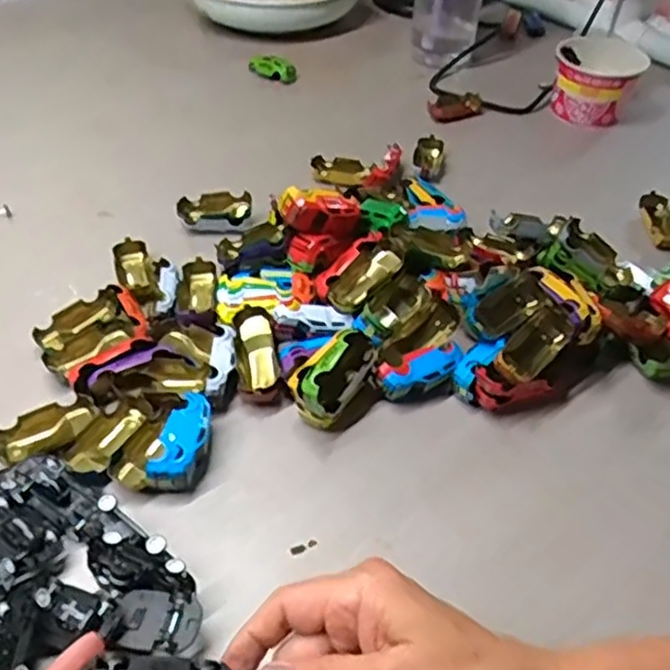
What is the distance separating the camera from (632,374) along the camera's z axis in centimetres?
50.3

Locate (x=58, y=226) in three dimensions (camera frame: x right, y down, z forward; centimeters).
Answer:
(-25.0, -9.8, 62.4)

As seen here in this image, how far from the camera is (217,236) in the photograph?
0.603 meters

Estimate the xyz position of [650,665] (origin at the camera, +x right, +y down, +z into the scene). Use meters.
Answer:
(0.128, 0.134, 0.282)

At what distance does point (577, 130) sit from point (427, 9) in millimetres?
244

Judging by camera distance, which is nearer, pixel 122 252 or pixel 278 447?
pixel 278 447

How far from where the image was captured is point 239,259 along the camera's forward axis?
0.560 metres

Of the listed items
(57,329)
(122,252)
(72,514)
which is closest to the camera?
(72,514)

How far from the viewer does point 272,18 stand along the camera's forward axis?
0.867 meters

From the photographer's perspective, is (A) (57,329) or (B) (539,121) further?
(B) (539,121)

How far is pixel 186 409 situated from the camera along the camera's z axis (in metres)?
0.440

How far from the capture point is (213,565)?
1.279 feet

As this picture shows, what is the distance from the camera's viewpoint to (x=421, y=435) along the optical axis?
18.42 inches

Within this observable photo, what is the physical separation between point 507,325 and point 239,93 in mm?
488

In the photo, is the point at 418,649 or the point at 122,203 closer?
the point at 418,649

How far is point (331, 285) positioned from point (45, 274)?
0.249 metres

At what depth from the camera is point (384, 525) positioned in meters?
0.422

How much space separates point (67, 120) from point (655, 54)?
0.692 metres

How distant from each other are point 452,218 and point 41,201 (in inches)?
14.86

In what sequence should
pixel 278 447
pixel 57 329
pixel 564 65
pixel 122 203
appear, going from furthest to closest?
pixel 564 65, pixel 122 203, pixel 57 329, pixel 278 447

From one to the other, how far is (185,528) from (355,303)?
20.1 centimetres

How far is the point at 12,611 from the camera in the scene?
1.170ft

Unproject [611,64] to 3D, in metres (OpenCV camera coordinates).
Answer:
(0.287, -0.281, 0.731)
